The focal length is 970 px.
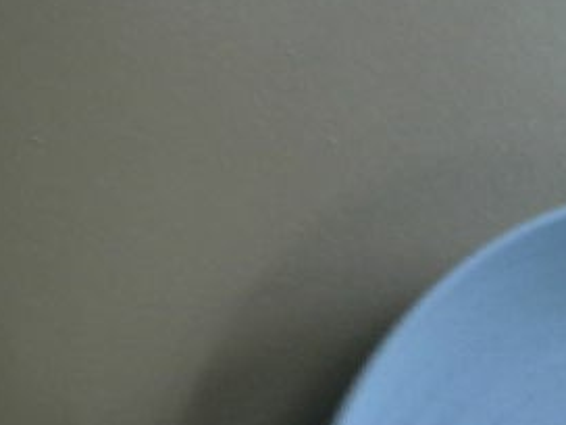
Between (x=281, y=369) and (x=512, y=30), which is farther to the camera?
(x=512, y=30)

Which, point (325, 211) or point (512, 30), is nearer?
point (325, 211)

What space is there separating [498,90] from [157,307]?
122 mm

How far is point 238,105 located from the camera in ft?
0.845

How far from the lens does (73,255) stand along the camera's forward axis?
23.1 centimetres

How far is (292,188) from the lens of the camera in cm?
26.1

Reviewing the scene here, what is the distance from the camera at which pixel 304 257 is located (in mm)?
260

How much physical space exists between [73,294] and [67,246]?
1.2 cm

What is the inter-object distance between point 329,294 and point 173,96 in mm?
67

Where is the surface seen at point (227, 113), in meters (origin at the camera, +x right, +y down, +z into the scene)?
(-0.015, -0.026, 0.256)

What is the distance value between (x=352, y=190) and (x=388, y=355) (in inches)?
1.91

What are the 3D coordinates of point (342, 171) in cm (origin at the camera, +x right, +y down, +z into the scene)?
(1.6, -1.1, 26.8)

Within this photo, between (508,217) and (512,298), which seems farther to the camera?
(508,217)

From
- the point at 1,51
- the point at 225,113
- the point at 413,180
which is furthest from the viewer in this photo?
the point at 413,180

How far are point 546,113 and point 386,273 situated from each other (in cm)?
7.3

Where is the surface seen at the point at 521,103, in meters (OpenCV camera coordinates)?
(0.069, -0.032, 0.295)

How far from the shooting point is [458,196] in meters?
0.282

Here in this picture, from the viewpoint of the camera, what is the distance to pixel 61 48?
0.780ft

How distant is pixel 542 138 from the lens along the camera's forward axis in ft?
0.972

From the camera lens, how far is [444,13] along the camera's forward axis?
289 mm

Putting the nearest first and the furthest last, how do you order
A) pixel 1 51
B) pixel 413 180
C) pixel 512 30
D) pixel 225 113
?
pixel 1 51
pixel 225 113
pixel 413 180
pixel 512 30

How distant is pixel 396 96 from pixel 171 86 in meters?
0.067

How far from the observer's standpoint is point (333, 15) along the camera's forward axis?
27.4 cm
